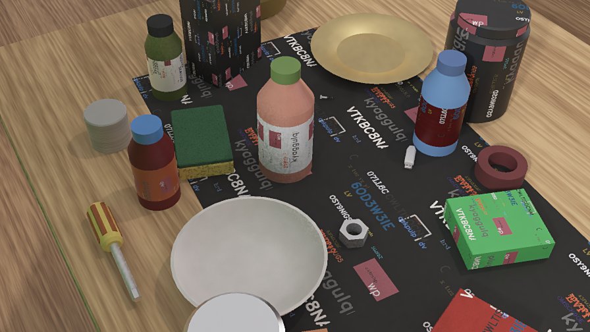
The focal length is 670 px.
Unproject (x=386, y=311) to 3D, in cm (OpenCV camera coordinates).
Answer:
(8.4, 13.5, 62.4)

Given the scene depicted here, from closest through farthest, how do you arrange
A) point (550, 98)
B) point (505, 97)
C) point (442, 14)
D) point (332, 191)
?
point (332, 191), point (505, 97), point (550, 98), point (442, 14)

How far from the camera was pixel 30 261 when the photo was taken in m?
1.748

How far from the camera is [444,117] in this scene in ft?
2.397

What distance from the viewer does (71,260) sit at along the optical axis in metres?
0.662

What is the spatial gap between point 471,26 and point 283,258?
12.68 inches

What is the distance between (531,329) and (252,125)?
1.277 ft

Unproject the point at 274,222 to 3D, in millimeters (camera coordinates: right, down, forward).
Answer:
(-21, 57, 677)

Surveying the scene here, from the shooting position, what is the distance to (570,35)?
3.115ft

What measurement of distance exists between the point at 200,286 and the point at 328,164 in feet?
0.704

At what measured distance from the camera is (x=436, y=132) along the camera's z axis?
0.747m

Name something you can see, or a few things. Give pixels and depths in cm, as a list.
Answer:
- cylinder (108, 126): 74.1 cm
- plug (409, 157): 76.3 cm
- plate (371, 48): 91.5 cm
- bottle (153, 164): 66.2 cm

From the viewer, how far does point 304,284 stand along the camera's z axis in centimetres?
62.8

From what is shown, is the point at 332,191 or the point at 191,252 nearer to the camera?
the point at 191,252

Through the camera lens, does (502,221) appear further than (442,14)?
No

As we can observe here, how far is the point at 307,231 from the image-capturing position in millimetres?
659

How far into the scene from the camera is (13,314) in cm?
163.6

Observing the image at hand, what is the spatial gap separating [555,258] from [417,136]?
7.87 inches
